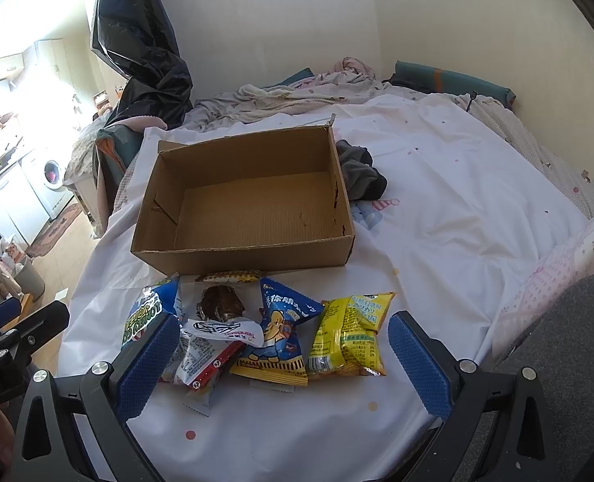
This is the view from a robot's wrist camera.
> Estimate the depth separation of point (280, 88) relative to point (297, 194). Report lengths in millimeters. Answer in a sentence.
Compared with point (297, 194), point (280, 88) is farther from the lens by 704 millimeters.
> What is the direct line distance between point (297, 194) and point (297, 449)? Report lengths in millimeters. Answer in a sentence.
From point (297, 194) to point (297, 449) it is 358 millimeters.
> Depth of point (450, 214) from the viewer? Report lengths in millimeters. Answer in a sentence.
Point (450, 214) appears at a camera distance of 363 millimeters.
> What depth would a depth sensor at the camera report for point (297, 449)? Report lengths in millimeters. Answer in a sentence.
Looking through the camera, point (297, 449) is about 168 millimeters away.
